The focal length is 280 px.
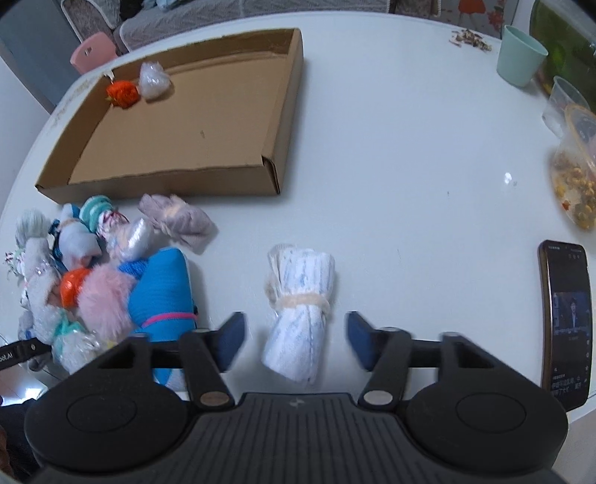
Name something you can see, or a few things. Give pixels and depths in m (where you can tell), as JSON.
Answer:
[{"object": "table", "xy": [410, 168], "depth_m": 0.220}, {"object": "phone", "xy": [568, 324]}, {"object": "white roll", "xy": [300, 317], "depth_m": 0.147}]

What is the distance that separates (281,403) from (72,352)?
0.702 ft

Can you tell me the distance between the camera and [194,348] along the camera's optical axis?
0.266 feet

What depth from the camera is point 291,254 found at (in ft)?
0.534

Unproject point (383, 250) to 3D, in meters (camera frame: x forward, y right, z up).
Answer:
(0.200, 0.065, 0.004)

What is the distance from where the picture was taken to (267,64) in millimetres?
284

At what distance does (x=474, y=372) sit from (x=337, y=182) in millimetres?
188

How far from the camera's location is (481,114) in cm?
23.4

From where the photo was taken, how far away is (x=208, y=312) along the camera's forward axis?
19.9 centimetres

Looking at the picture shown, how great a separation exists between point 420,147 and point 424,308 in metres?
0.147

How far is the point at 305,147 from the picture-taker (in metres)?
0.237

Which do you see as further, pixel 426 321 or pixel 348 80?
pixel 348 80

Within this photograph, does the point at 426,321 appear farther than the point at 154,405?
Yes

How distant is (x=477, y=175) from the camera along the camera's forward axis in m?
0.211

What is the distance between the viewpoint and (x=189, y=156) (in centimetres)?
24.7

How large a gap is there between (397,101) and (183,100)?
0.250 m

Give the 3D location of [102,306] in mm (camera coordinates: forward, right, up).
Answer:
(158, -136, -37)
